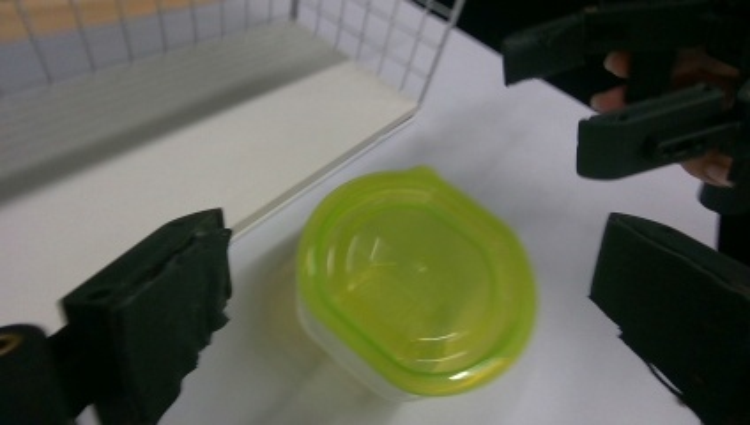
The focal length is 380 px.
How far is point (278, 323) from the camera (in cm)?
19.5
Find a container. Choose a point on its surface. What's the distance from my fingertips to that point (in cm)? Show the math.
Where the fingertips would meet: pixel (409, 234), depth ≈ 11.2 cm
Container: pixel (416, 280), depth ≈ 16.3 cm
Forward = object depth − fingertip depth = 16.3 − 11.2 = 5.1 cm
Right of the fingertips ≈ 0.8 cm
Down from the fingertips ≈ 2.3 cm
Straight-line distance = √(forward² + right² + down²) = √(5.1² + 0.8² + 2.3²) = 5.7 cm
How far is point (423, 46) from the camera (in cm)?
41.1
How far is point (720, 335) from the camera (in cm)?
6.0
